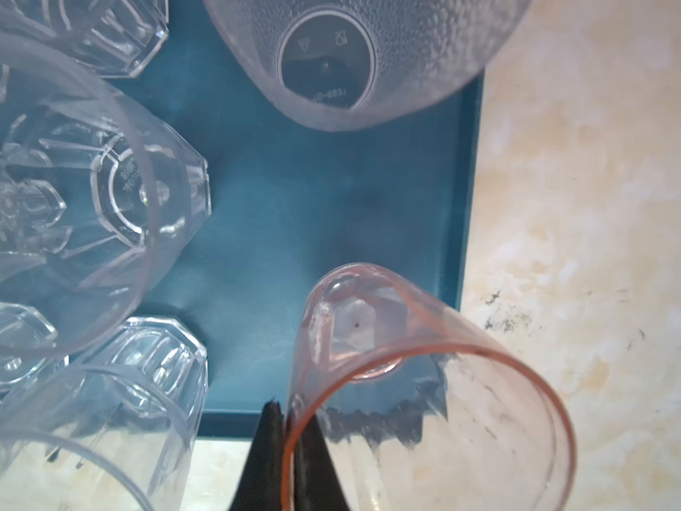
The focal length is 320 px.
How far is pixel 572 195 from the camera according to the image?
19.8 centimetres

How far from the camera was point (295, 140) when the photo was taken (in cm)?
16.8

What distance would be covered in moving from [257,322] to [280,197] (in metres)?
0.07

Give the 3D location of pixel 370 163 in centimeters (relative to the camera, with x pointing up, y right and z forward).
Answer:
(4.7, 1.5, 17.7)

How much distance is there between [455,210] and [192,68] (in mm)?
158

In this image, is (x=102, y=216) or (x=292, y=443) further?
(x=102, y=216)

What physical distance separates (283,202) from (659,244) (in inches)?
8.36

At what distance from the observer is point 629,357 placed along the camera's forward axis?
0.738 ft

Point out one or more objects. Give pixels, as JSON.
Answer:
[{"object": "pinkish glass", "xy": [427, 383]}]

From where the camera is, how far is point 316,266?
7.29 inches

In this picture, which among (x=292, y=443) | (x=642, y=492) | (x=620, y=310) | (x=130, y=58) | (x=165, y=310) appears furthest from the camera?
(x=642, y=492)

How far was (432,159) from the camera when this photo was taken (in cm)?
18.1

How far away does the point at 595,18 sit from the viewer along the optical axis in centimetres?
18.0

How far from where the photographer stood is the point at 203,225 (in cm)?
16.9

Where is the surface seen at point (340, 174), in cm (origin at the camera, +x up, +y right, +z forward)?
(4.2, -0.1, 17.6)

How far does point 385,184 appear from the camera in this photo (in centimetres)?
18.0

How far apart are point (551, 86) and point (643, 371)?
168mm

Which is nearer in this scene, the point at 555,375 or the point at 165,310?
the point at 165,310
